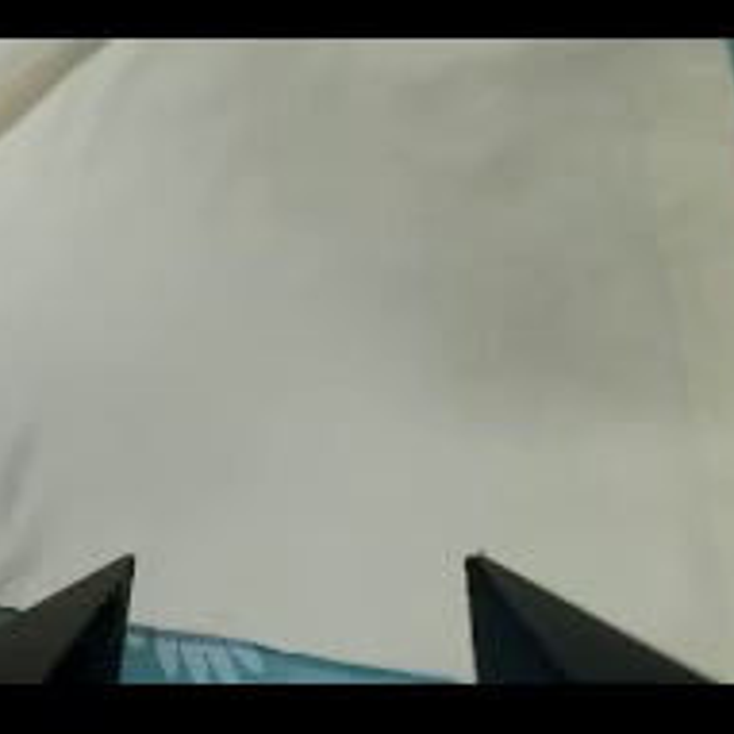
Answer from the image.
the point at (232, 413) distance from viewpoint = 30.0 cm
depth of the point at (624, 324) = 21.0 cm
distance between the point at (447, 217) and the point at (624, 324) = 5.2 cm
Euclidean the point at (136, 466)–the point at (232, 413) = 6.6 cm
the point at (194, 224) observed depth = 28.8 cm
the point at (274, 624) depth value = 31.3 cm
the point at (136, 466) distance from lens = 34.2 cm
